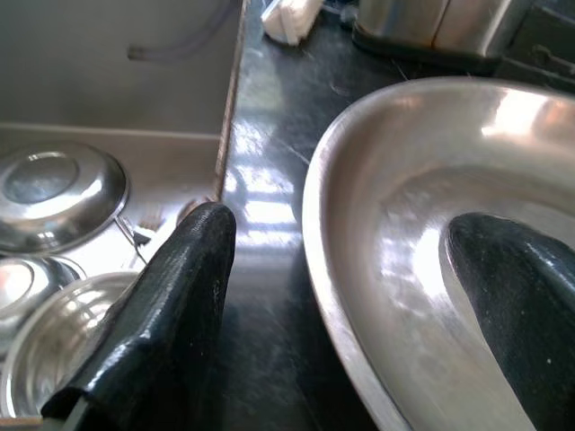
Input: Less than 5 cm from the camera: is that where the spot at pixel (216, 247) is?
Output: no
